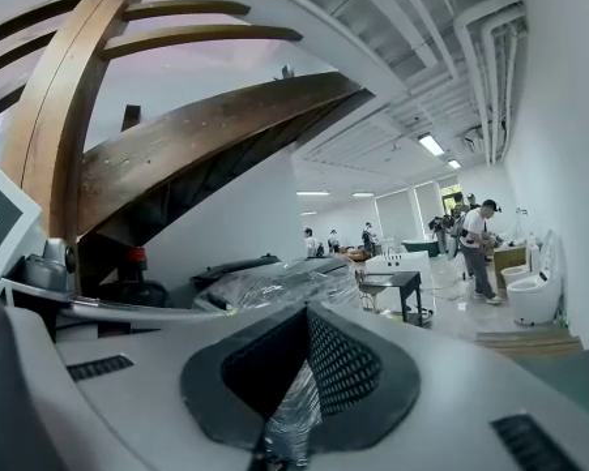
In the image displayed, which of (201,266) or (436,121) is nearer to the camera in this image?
(201,266)

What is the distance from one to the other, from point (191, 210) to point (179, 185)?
68.0 cm

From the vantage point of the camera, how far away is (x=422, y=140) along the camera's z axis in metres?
2.286

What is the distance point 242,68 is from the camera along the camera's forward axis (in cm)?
222.3

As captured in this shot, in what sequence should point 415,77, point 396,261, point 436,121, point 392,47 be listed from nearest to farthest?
point 392,47
point 415,77
point 436,121
point 396,261

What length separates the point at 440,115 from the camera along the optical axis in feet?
6.980

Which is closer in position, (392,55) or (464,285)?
(392,55)

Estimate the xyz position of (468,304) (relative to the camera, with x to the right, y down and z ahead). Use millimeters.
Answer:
(2473, 1102, 2253)

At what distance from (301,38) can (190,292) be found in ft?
6.753

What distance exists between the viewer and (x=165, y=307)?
0.924 meters

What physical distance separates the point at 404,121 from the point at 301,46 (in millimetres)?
2216

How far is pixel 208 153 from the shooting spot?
0.567 meters

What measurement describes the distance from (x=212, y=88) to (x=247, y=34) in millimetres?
1851

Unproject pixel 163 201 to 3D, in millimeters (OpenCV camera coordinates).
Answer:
(-668, -155, 903)

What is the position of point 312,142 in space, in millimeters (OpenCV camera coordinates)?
(220, -1145, 2257)

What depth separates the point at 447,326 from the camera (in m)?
1.928

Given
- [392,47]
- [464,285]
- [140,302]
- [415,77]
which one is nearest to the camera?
[140,302]

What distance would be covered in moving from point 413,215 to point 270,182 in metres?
3.558

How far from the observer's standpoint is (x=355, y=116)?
5.830 ft

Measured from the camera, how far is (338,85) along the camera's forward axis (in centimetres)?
106.8

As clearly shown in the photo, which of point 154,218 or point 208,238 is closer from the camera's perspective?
point 154,218

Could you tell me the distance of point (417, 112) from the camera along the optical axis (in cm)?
209.0

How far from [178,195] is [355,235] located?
13.428 ft
